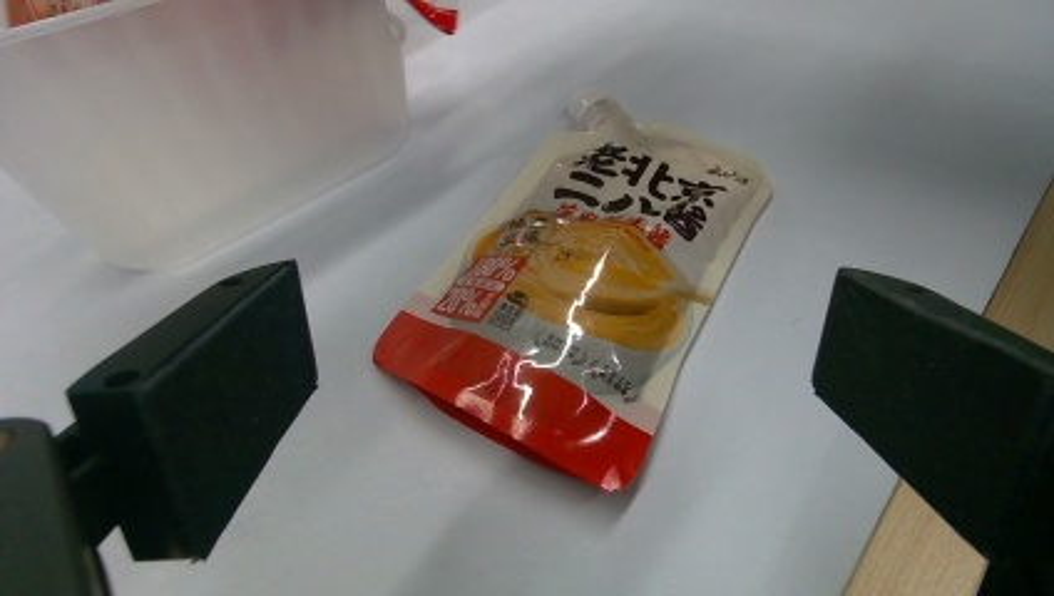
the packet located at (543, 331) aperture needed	3.5 in
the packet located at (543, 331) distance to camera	6.3 in
